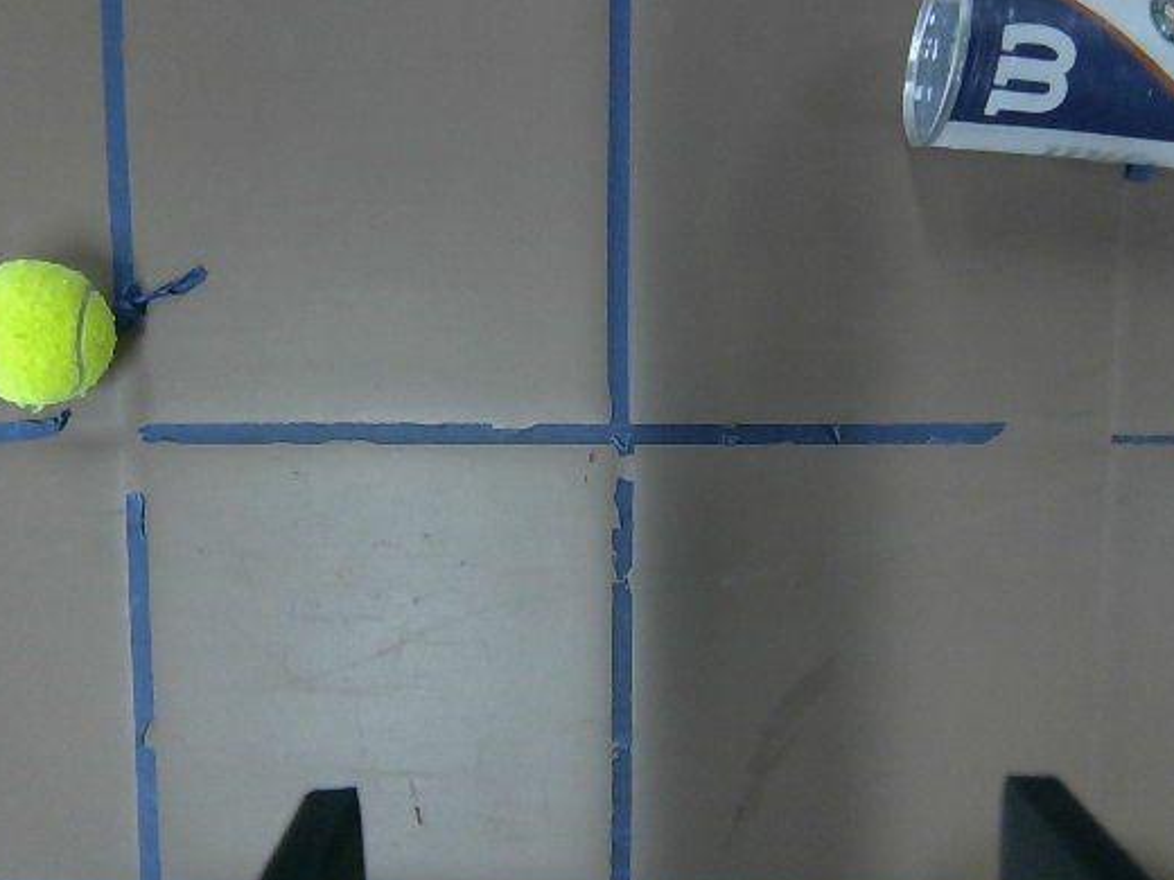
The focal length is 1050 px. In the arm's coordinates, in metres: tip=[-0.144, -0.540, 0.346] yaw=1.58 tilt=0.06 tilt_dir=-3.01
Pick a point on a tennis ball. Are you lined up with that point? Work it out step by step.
Tennis ball: at (32, 330)
Where the gripper would land: (630, 513)
Error right in the picture ~ -0.258 m
Error up in the picture ~ 0.094 m
Picture right, in the arm's axes = (cos(yaw), sin(yaw)) = (cos(1.58), sin(1.58)) = (-0.009, 1.000)
Picture up, in the arm's axes = (-sin(yaw), cos(yaw)) = (-1.000, -0.009)
Move = error right * picture right + error up * picture up = -0.258 * (-0.009, 1.000) + 0.094 * (-1.000, -0.009) = (-0.092, -0.259) m
Goal = tip + move = (-0.144, -0.540) + (-0.092, -0.259) = (-0.236, -0.799) m
Length of the move = sqrt((-0.092)**2 + (-0.259)**2) = 0.275 m
Lined up (within 0.02 m)? 0.275 >= 0.02, so no
